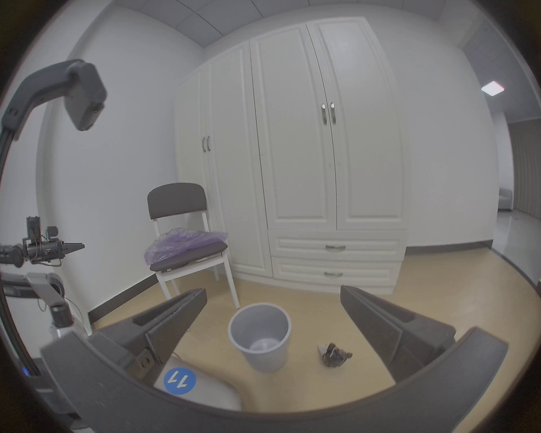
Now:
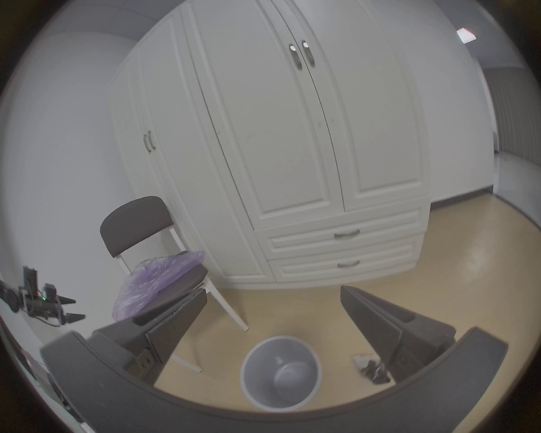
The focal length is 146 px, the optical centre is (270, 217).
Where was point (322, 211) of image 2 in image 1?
[320, 225]
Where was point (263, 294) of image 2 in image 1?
[259, 286]
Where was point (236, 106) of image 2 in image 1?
[277, 140]
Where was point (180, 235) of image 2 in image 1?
[208, 220]
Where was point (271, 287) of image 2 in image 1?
[267, 282]
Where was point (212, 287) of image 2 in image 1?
[226, 260]
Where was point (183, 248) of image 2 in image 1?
[207, 230]
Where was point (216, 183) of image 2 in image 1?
[250, 188]
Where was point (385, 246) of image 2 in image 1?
[365, 265]
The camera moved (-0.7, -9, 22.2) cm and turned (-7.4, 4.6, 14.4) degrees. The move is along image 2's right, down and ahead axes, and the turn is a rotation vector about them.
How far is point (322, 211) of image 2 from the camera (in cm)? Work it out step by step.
Match in image 1: (320, 225)
Lens distortion: small
Corrected for the turn = (320, 225) rotated by (7.4, -4.6, -14.4) degrees = (306, 195)
Disparity in x = 306 − 322 = -16 px
Pixels from centre = 306 − 270 = 36 px
Depth = (focal length × move right − pixels from centre × move ahead) ÷ disparity = (146 × (-0.7) − 36 × 22.2) ÷ (-16) = (-102.2 − 799.2) ÷ (-16) = -901.4 ÷ (-16) = 56.3 cm
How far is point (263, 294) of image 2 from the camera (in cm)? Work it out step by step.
Match in image 1: (259, 286)
Lens distortion: too large to triangulate
Estimated depth ≈ 85.2 cm
